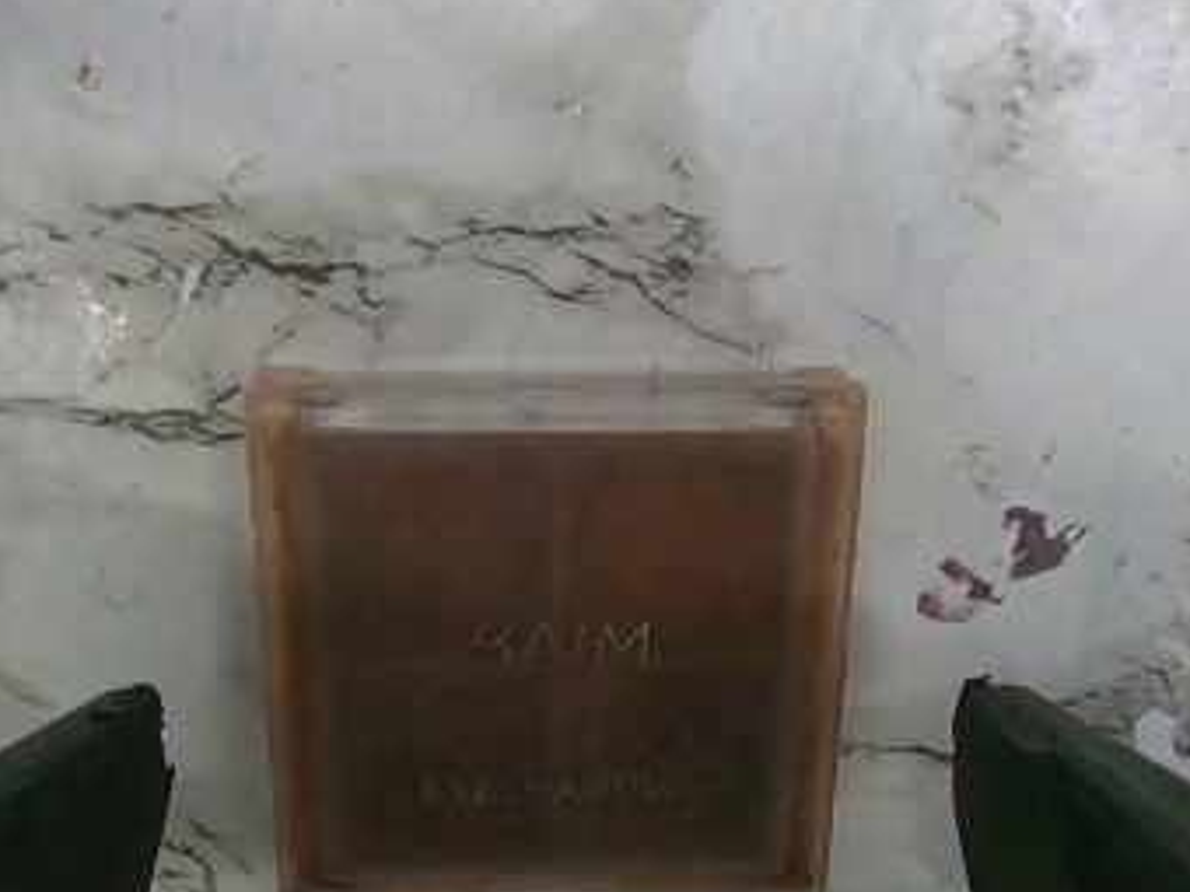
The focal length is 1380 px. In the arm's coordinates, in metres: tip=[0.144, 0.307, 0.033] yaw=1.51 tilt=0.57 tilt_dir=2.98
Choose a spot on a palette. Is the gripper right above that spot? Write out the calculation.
Palette: at (558, 592)
Going straight down, the gripper lands at: (564, 686)
Error right in the picture ≈ -0.001 m
Error up in the picture ≈ 0.012 m
Picture right, in the arm's axes = (cos(yaw), sin(yaw)) = (cos(1.51), sin(1.51)) = (0.061, 0.998)
Picture up, in the arm's axes = (-sin(yaw), cos(yaw)) = (-0.998, 0.061)
Move = error right * picture right + error up * picture up = -0.001 * (0.061, 0.998) + 0.012 * (-0.998, 0.061) = (-0.012, 0.000) m
New position = tip + move = (0.144, 0.307) + (-0.012, 0.000) = (0.132, 0.307) m
Length of the move = sqrt((-0.012)^2 + 0.000^2) = 0.012 m
Lined up (within 0.02 m)? 0.012 < 0.02, so yes
